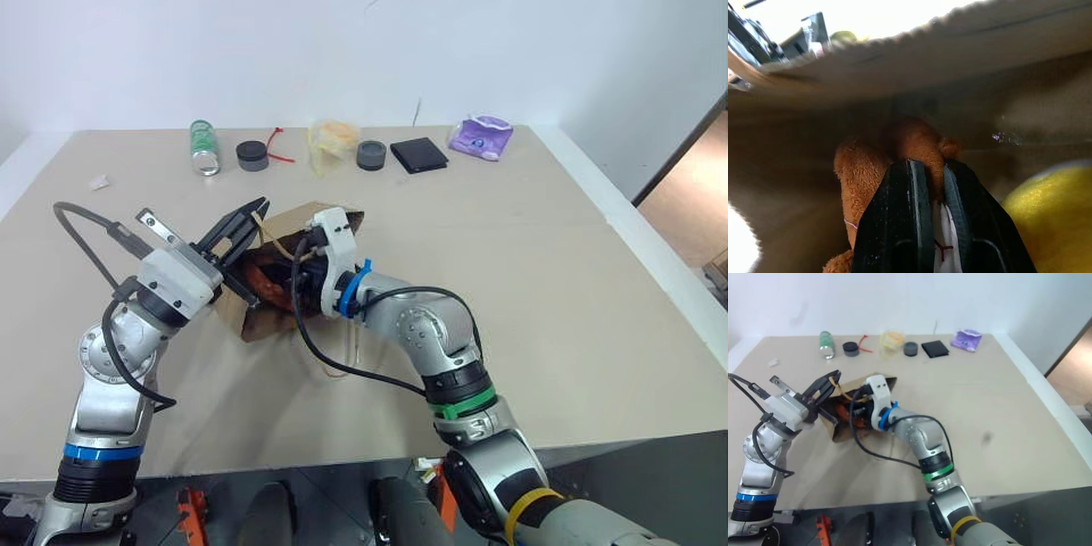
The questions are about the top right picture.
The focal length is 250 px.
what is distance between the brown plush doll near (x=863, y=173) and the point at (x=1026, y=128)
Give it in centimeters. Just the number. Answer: 10.3
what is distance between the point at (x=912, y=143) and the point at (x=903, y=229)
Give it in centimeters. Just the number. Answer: 4.4
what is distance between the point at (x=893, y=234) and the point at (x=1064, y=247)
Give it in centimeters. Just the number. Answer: 7.1
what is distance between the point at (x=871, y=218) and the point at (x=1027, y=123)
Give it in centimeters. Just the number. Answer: 11.9
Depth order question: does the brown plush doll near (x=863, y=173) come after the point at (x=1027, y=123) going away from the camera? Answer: no
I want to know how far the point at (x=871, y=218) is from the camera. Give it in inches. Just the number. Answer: 2.6
